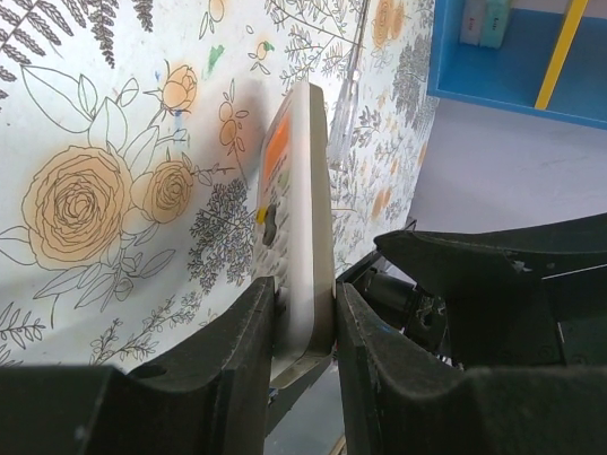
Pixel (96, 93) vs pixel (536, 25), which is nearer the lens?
Pixel (96, 93)
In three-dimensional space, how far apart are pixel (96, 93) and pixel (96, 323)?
82 mm
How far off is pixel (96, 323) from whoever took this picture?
161 mm
